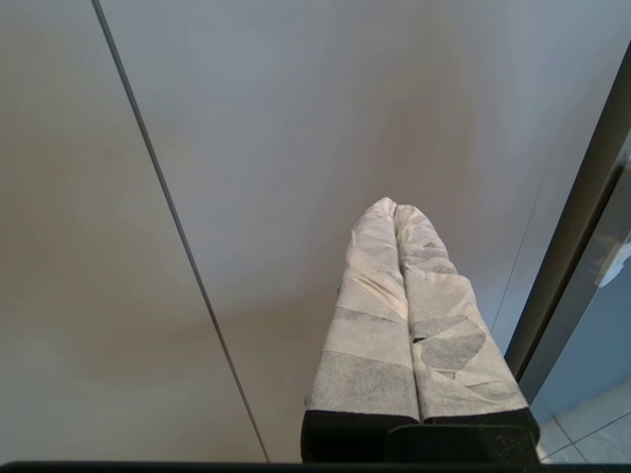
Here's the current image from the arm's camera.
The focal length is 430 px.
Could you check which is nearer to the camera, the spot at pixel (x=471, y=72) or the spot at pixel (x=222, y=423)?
The spot at pixel (x=471, y=72)
